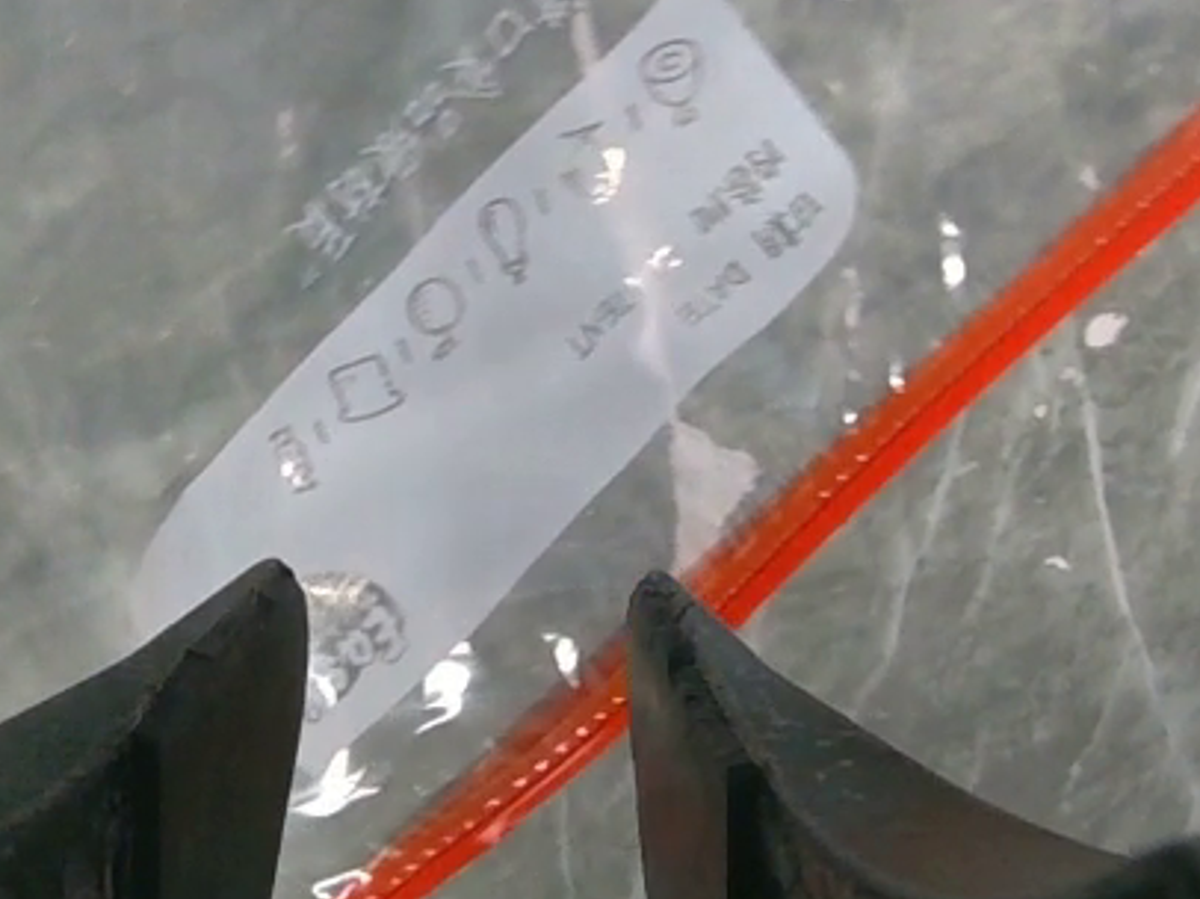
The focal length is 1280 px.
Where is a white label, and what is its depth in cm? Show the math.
Position in the image: (657, 214)
Opposite edges: (397, 270), (620, 468)
Size in pixels = sqrt((620 - 397)**2 + (468 - 270)**2) = 298 px
Actual size ~ 5.2 cm
Distance = focal length * actual size / size in pixels = 1280 * 5.2 / 298 = 22.3 cm
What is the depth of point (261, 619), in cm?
12.4
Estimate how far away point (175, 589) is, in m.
0.210
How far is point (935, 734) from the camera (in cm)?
25.5
